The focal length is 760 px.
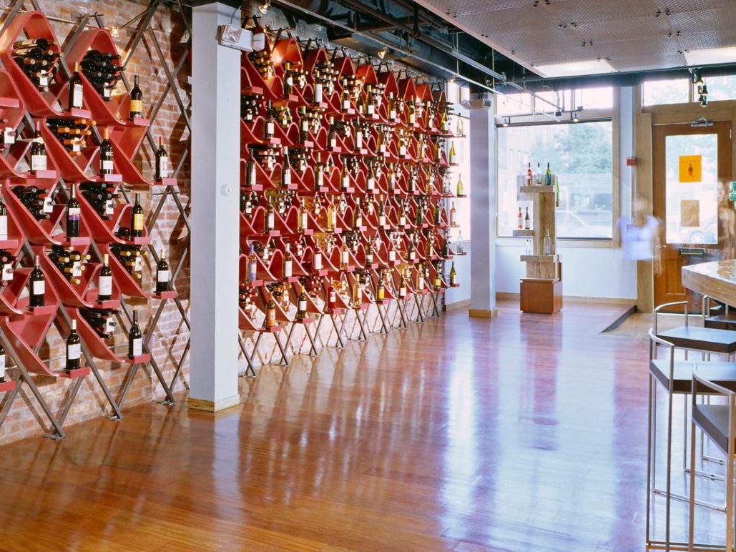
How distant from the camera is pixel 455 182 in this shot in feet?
34.1

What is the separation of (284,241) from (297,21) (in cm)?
205

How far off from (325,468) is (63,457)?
1.48 m

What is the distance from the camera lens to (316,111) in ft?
23.1

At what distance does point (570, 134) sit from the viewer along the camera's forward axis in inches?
432

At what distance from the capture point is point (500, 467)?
4.10 metres

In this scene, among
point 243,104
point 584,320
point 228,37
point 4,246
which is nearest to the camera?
point 4,246

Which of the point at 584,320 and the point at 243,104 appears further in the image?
the point at 584,320

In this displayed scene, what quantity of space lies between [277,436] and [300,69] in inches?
137

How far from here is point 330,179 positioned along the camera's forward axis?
7408 mm

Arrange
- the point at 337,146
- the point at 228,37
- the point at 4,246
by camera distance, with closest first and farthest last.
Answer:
the point at 4,246 < the point at 228,37 < the point at 337,146

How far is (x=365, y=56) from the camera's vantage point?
8309 millimetres

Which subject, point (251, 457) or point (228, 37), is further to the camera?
point (228, 37)

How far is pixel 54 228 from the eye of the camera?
467 centimetres

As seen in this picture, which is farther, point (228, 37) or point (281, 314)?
point (281, 314)

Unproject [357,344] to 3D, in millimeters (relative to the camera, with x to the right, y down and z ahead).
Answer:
(-108, 700, 7983)

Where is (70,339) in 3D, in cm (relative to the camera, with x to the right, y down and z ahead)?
(-179, 38, 465)

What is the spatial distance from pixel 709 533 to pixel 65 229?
12.7 feet

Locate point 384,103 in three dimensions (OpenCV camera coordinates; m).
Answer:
(0.19, -1.94, 8.45)

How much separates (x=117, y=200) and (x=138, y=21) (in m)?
1.26

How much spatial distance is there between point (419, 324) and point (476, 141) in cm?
255

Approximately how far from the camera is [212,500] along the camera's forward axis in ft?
12.0

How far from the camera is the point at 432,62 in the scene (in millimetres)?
7526
